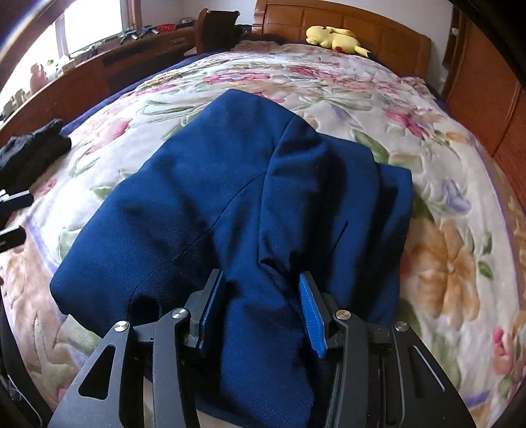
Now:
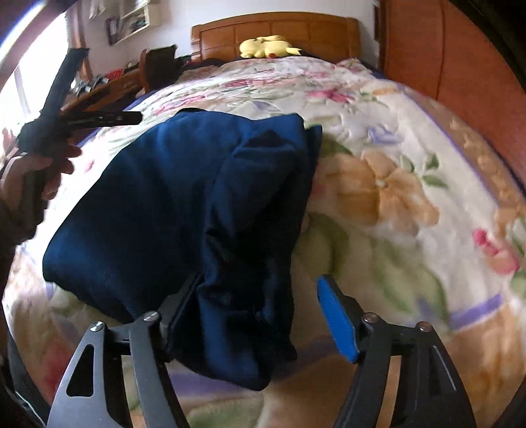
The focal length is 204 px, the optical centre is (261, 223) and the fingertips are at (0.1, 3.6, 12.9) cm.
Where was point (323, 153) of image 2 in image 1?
[413, 214]
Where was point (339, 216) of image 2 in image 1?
[418, 305]
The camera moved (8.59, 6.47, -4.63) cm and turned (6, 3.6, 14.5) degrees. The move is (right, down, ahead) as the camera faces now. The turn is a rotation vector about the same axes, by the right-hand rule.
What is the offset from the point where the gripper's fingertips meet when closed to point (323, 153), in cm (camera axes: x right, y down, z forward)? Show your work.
Match in image 1: (413, 214)
Lens distortion: too large to triangulate
Depth by eye ~ 27.1 cm
Right of the camera ~ 8.8 cm
Down from the camera ~ -10.0 cm
Offset = (right, down, depth) - fingertips = (8.8, -10.0, 27.1) - (0.1, 3.6, 12.9) = (8.7, -13.6, 14.2) cm
Is that point where the fingertips would close? no
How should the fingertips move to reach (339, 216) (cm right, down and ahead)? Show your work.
Match in image 1: (418, 305)
Lens distortion: too large to triangulate
Depth by eye ~ 19.5 cm
Right of the camera ~ 7.9 cm
Down from the camera ~ -0.6 cm
Offset = (right, down, depth) - fingertips = (7.9, -0.6, 19.5) - (0.1, 3.6, 12.9) = (7.8, -4.2, 6.6) cm
Is that point where the fingertips would close? no
